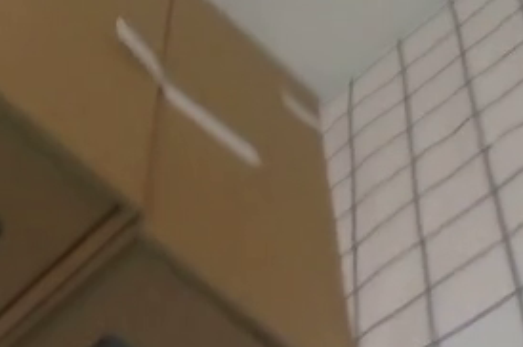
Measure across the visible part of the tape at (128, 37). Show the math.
True size ≈ 10.5 cm
Edges: (117, 33), (255, 167)
Size in the image = √((255 - 117)² + (167 - 33)²) = 192 px
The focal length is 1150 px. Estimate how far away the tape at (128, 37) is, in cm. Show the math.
Depth = focal length × true size / size in the image = 1150 × 10.5 / 192 = 62.9 cm
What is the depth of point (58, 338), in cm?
50.1
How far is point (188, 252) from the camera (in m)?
0.484
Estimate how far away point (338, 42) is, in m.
0.787
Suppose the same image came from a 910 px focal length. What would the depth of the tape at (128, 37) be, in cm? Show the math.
Depth = focal length × true size / size in the image = 910 × 10.5 / 192 = 49.8 cm
